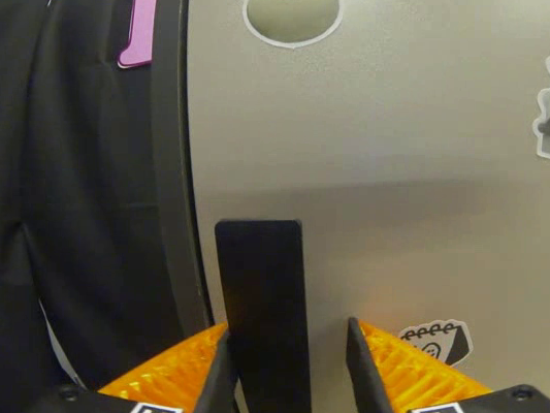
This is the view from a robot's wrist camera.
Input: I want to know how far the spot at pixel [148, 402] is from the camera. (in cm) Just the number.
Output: 7.7
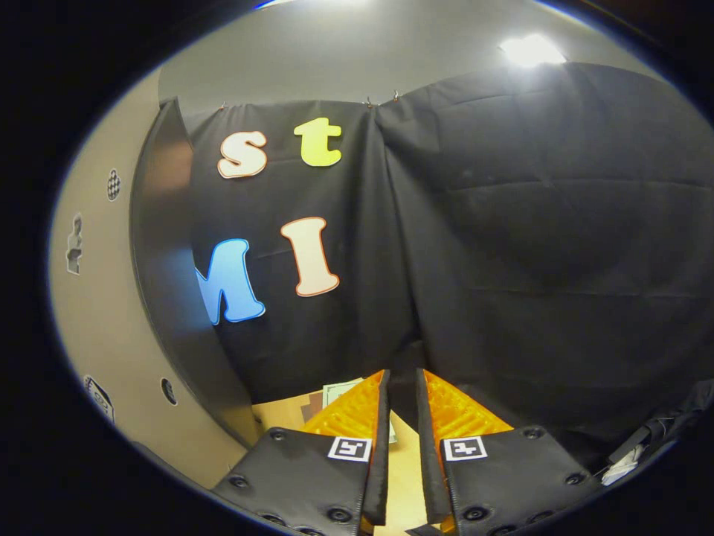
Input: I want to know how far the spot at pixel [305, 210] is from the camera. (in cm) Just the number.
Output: 87.0
